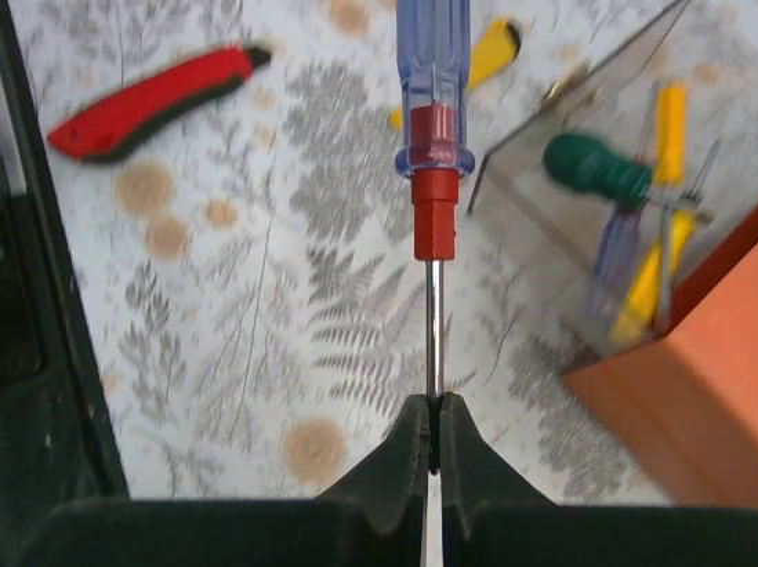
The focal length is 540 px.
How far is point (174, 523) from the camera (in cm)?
3.3
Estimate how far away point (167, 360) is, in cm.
35.0
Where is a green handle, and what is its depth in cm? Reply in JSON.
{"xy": [577, 159], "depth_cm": 29.2}
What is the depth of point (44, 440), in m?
0.34
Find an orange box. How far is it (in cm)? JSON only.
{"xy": [750, 407], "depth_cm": 23.5}
